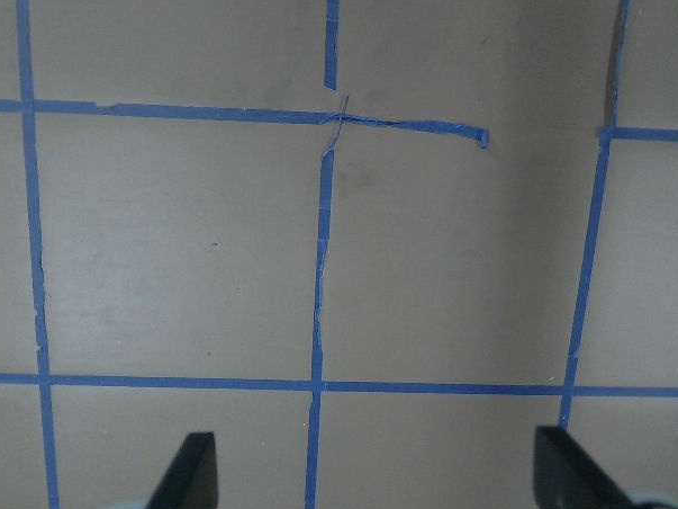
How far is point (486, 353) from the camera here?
485 mm

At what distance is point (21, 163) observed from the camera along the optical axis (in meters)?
0.426

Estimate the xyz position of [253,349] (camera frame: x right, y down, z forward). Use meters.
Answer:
(-0.077, 0.086, 0.472)

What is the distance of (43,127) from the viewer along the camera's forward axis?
0.421 meters

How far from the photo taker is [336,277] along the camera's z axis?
461 mm

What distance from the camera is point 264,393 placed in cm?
48.2

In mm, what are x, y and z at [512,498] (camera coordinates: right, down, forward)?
(172, 242, 520)

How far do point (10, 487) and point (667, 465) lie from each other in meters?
0.639

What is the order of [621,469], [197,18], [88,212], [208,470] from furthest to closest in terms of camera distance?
[621,469]
[88,212]
[197,18]
[208,470]

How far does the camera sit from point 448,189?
45.0cm

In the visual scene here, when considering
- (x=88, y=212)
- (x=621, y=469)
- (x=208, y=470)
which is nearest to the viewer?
(x=208, y=470)

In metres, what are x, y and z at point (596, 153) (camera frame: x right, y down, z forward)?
(0.221, -0.086, 0.450)

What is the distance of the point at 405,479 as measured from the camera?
50.8 centimetres

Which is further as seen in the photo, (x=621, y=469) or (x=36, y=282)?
(x=621, y=469)

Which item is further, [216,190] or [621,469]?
[621,469]

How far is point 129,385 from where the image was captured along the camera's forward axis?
18.63 inches

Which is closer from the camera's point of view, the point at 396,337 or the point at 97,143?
the point at 97,143

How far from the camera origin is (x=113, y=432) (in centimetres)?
48.3

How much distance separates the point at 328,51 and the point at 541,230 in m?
0.238

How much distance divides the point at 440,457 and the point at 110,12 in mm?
485

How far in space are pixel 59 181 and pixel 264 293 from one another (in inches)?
7.68

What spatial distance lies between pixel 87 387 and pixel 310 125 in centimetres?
31.0

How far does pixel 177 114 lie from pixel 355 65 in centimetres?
15.1
